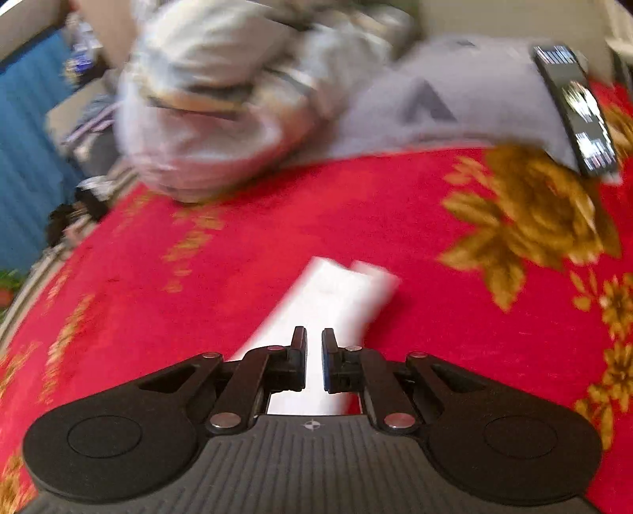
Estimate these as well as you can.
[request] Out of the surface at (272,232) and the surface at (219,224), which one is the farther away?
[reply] The surface at (219,224)
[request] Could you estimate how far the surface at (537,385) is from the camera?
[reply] 4.6 in
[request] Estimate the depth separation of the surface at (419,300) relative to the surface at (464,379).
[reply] 4.7 in
